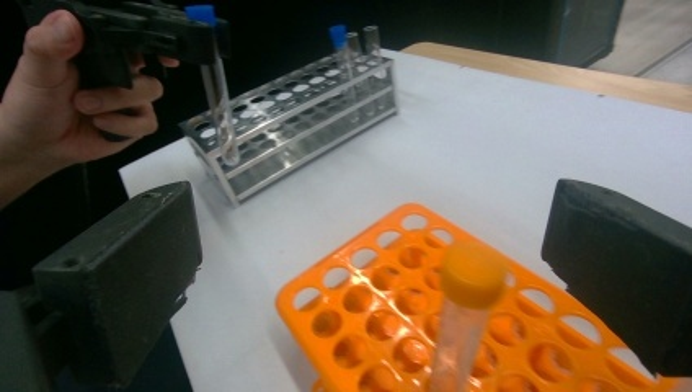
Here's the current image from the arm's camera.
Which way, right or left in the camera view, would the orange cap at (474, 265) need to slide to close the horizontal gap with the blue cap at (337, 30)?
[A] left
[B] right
[A]

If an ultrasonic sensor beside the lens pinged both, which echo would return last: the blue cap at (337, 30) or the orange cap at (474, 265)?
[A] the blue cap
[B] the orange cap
[A]

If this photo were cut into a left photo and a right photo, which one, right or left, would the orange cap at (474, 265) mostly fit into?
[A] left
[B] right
[B]

